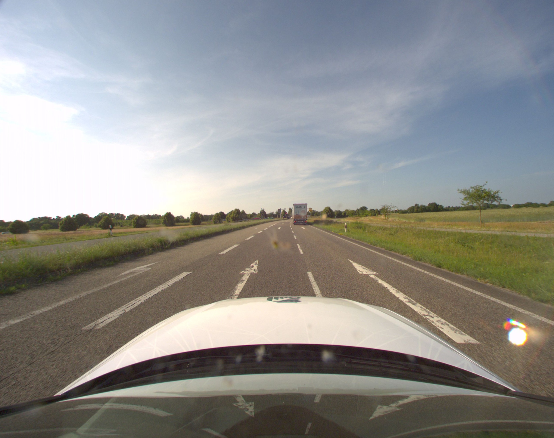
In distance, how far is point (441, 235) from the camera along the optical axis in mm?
14078

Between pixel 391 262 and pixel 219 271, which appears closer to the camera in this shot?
pixel 219 271

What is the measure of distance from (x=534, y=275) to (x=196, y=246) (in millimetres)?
12228

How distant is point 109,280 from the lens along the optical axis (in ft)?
16.9

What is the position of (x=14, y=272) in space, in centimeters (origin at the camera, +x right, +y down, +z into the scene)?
(-650, 132, 506)

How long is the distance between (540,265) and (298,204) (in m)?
33.1

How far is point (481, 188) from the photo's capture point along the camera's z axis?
74.7 feet

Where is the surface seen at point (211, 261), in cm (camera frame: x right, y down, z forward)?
(-247, 152, 737)

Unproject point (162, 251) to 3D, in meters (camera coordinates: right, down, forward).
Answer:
(-5.63, 1.57, 9.85)

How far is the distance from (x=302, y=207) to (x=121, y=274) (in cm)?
3384

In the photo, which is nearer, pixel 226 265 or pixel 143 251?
pixel 226 265

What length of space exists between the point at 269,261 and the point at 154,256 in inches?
193

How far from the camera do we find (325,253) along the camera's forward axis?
8.40m

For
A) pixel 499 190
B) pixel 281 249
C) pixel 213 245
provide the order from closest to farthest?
pixel 281 249 < pixel 213 245 < pixel 499 190

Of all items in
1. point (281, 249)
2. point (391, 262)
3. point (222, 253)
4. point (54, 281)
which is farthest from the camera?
point (281, 249)

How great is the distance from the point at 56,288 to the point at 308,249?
815cm

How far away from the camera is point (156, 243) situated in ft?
34.4

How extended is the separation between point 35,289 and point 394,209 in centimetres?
4781

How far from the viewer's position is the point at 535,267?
5.79 metres

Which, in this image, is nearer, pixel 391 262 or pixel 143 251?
pixel 391 262

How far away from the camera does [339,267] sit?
629 centimetres

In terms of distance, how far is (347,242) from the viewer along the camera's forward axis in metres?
12.2

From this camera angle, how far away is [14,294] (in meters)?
4.40
